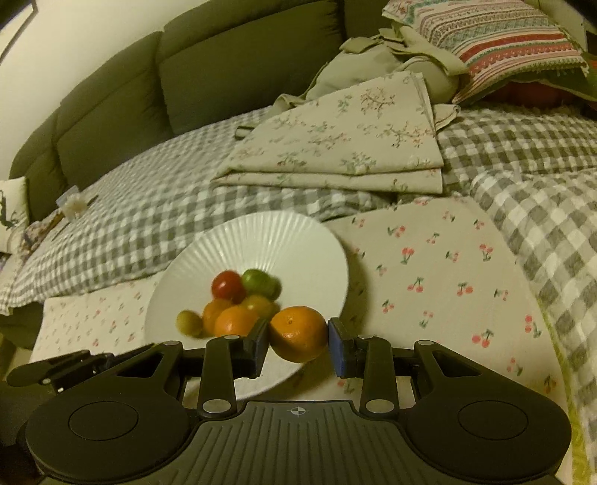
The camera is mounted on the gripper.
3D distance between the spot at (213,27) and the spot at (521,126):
31.1 inches
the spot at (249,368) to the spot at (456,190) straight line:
11.5 inches
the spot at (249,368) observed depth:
3.7 inches
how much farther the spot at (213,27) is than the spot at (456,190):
11.4 inches
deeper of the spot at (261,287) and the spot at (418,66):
the spot at (418,66)
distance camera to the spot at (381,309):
8.9 inches
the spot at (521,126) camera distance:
10.7 inches
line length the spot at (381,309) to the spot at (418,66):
13.9 inches
